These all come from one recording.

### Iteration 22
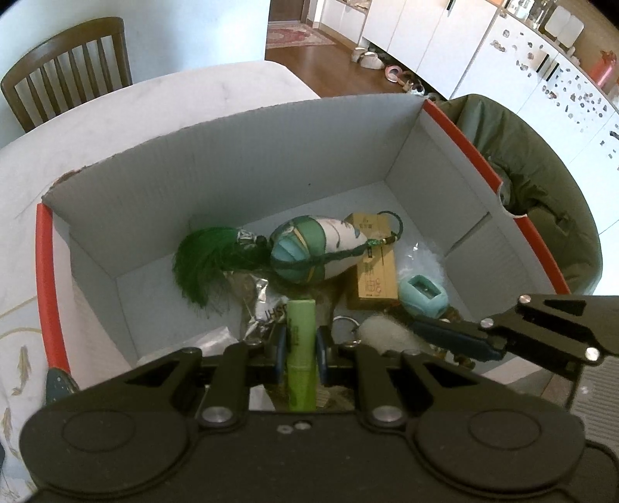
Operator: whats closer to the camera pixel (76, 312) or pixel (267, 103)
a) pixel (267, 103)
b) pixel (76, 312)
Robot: b)

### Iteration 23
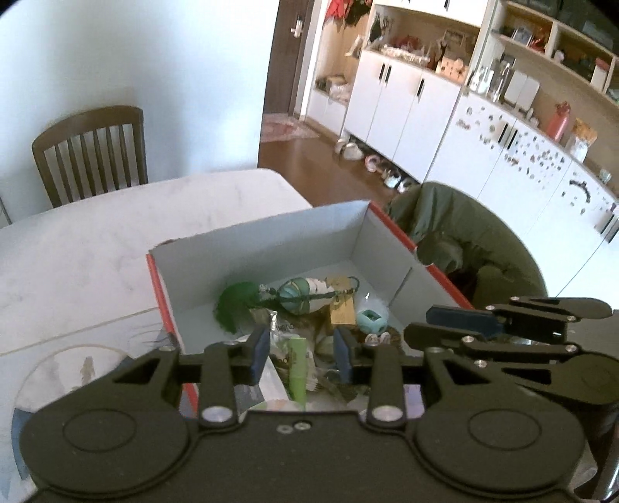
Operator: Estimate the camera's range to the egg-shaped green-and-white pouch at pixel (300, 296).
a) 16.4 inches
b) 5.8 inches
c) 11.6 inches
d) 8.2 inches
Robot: c)

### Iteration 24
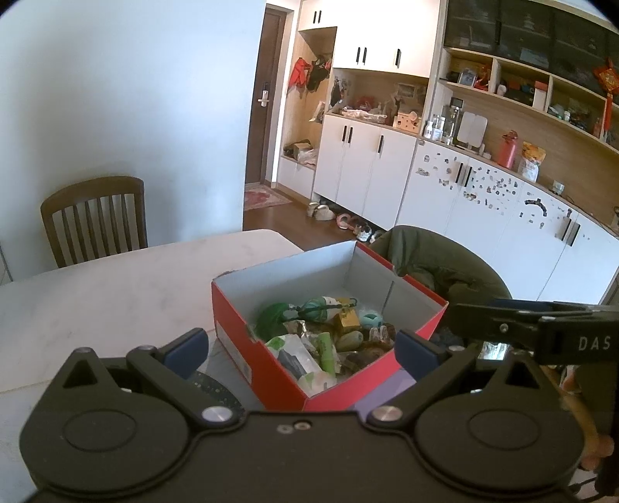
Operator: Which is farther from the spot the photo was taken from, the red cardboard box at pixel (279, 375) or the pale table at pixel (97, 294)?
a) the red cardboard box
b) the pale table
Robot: b)
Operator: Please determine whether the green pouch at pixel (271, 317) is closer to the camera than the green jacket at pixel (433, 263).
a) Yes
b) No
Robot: a)
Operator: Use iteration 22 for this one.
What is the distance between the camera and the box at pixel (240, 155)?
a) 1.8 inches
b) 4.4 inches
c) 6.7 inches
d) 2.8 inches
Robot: c)
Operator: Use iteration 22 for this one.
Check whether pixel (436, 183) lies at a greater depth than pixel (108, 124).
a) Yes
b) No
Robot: b)
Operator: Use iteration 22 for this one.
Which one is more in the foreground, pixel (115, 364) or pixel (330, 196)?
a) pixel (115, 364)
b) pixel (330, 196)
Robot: a)
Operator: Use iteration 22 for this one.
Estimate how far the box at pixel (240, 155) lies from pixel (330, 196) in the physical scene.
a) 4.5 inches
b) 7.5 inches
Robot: a)
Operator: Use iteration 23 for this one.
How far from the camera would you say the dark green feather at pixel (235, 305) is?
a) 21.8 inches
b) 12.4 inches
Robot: b)
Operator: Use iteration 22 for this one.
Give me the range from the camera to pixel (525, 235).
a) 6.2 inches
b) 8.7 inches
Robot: a)
